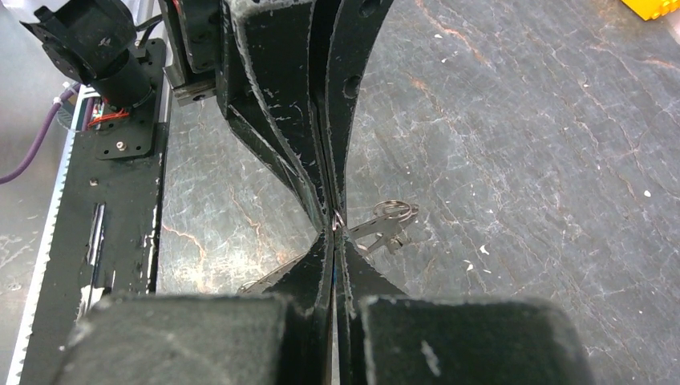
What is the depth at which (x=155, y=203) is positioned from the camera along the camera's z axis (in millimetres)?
403

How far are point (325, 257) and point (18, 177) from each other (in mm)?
504

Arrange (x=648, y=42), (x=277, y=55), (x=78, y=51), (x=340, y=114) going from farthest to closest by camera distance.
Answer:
(x=648, y=42) > (x=78, y=51) > (x=340, y=114) > (x=277, y=55)

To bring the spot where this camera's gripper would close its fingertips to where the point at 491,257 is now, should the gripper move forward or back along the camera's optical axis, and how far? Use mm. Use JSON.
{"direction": "forward", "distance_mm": 214}

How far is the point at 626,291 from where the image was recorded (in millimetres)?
345

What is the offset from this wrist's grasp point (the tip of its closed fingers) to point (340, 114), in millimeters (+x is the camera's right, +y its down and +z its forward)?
(2, -47, -15)

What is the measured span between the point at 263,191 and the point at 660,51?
22.21 inches

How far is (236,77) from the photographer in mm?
130

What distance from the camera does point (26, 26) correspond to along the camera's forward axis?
0.334 metres

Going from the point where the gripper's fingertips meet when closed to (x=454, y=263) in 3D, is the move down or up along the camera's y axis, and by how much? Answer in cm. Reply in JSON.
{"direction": "down", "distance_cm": 5.6}

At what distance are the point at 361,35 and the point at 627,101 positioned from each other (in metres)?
0.494

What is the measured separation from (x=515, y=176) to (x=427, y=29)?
253 mm

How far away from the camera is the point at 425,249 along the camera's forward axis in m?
0.370

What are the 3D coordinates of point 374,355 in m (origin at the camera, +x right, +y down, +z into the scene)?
(0.003, 0.015, 0.032)

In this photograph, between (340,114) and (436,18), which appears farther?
(436,18)

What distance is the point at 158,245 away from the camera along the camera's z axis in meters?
0.386

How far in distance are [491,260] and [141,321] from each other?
380 mm

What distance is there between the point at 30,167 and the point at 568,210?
644 millimetres

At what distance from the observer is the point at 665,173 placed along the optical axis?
0.396 m

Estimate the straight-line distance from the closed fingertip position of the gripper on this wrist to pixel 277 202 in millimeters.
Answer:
258

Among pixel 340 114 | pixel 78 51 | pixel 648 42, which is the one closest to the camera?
pixel 340 114

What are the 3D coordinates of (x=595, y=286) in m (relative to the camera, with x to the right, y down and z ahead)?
(0.260, 0.094, 0.348)

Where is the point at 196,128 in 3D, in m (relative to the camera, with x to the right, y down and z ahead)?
(-0.182, -0.084, 0.446)

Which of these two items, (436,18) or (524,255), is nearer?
(524,255)

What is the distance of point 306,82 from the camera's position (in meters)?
0.115

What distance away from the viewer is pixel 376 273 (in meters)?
0.094
